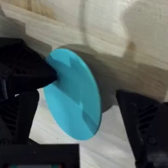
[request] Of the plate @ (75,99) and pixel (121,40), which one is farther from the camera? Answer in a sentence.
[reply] The plate @ (75,99) is more distant.
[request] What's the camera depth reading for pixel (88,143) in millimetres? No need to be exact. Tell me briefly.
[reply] Estimated at 296 mm.
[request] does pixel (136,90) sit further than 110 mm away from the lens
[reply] Yes.
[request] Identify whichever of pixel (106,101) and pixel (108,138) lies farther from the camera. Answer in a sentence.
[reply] Pixel (108,138) is the farther one.
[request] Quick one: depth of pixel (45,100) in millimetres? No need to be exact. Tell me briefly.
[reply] Close to 255 mm.
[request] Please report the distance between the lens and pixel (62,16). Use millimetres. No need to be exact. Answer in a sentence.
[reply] The depth is 184 mm.
